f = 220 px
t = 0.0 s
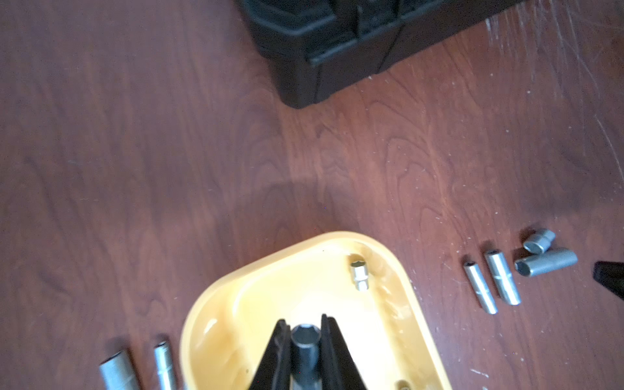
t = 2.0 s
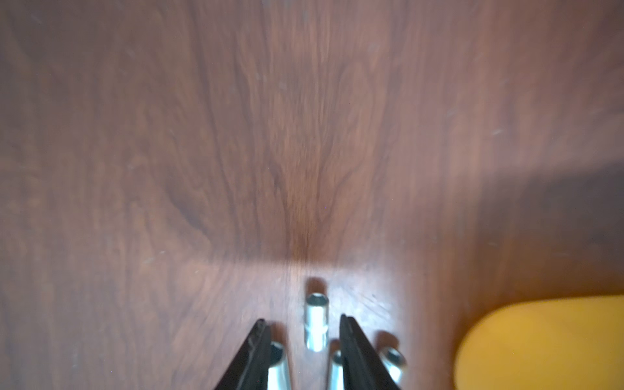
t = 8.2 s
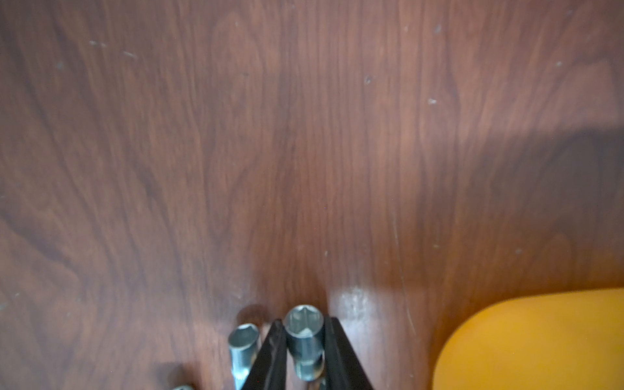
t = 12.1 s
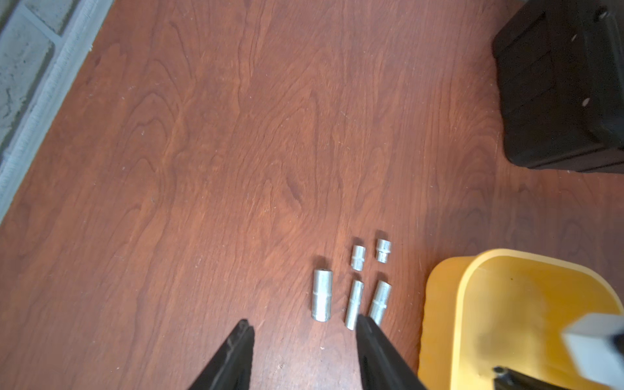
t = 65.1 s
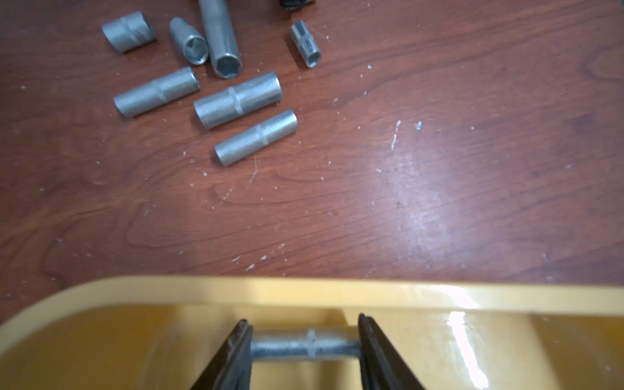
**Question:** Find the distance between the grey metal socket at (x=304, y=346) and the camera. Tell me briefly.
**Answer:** 85 millimeters or so.

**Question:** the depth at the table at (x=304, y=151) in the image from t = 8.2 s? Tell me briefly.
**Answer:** Looks like 87 millimeters.

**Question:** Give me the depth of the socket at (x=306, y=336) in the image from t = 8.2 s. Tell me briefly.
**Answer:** It's roughly 85 millimeters from the lens.

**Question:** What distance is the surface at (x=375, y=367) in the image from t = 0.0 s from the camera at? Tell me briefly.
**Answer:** About 211 millimeters from the camera.

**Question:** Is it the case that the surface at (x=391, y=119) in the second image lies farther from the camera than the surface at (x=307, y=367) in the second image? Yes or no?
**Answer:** no

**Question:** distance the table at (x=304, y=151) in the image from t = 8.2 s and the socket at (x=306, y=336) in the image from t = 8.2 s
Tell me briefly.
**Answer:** ~68 millimeters

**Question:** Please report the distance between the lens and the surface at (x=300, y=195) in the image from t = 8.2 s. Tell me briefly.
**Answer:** Somewhere near 90 millimeters.

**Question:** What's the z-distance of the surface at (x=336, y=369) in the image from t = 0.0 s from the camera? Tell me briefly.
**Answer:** Roughly 63 millimeters from the viewpoint.

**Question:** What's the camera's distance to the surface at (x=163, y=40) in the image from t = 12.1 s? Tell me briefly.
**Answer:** It's roughly 272 millimeters from the lens.

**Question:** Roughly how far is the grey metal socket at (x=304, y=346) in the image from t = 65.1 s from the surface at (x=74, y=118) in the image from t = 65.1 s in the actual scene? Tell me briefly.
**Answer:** ~179 millimeters

